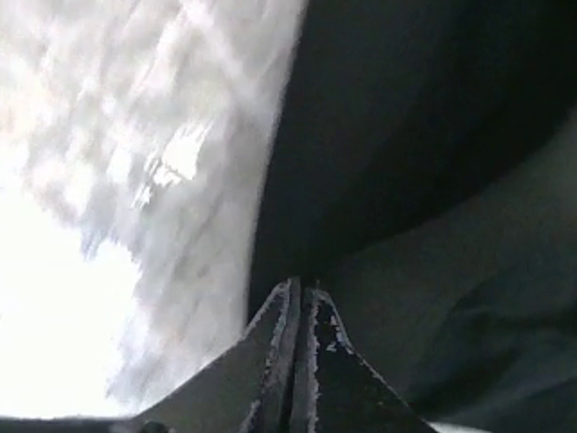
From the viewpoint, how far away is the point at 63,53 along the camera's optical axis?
0.526 feet

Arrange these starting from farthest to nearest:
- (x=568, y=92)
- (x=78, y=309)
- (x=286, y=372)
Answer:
(x=78, y=309), (x=568, y=92), (x=286, y=372)

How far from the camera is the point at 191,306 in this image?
170 mm

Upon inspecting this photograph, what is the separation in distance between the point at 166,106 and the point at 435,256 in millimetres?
70

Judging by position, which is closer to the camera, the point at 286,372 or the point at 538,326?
the point at 286,372

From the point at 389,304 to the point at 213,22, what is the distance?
7.5 cm

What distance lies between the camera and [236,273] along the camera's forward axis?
0.556 feet

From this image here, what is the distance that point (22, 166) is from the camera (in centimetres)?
16.4

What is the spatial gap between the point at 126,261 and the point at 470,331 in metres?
0.082

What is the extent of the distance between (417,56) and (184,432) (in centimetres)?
10.5

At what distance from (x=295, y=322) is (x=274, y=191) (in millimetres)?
51

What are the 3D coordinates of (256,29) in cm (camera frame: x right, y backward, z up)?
(-0.7, -16.1, 4.2)

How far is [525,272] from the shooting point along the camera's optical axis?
0.159 m

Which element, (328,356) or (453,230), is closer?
(328,356)

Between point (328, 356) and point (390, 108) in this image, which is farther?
point (390, 108)

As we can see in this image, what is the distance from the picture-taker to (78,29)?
0.524 feet

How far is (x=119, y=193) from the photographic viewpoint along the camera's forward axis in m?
0.165

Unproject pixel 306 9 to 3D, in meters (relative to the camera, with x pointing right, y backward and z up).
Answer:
(0.004, -0.160, 0.047)

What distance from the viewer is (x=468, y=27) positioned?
0.151 m

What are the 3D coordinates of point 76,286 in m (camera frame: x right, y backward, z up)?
(-0.050, -0.168, -0.016)

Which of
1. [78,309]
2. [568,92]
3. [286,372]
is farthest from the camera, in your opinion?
[78,309]

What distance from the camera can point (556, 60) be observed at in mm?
147

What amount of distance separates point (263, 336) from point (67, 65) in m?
0.085
